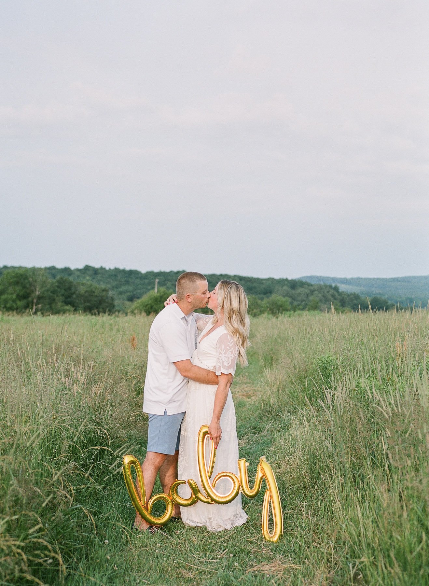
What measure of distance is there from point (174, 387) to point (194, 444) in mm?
528

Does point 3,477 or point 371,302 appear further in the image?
point 371,302

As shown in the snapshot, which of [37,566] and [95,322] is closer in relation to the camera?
[37,566]

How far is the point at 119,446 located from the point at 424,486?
323 centimetres

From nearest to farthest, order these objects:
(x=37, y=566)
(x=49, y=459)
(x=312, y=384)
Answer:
(x=37, y=566), (x=49, y=459), (x=312, y=384)

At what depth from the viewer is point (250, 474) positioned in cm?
515

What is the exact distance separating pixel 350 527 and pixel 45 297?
55439mm

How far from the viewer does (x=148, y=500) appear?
12.7ft

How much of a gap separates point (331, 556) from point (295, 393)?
3.84 metres

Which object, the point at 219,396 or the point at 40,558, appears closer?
the point at 40,558

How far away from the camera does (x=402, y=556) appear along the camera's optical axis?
246 centimetres

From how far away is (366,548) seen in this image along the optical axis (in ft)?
9.12

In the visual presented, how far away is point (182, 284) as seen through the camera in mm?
4125

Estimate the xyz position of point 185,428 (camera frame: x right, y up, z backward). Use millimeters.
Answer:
(-264, -1233, -4172)

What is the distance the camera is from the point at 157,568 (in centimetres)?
323

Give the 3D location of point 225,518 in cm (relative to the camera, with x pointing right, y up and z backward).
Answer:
(9, -193, -393)

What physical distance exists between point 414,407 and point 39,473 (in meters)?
2.67

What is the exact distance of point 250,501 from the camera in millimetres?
4480

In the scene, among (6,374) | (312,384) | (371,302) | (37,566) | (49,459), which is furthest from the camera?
(371,302)

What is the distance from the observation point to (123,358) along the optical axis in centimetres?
760

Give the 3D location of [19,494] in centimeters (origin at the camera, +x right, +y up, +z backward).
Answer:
(-116, -120, -275)

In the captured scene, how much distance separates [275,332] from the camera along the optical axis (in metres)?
13.2

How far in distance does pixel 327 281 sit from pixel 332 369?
249 feet
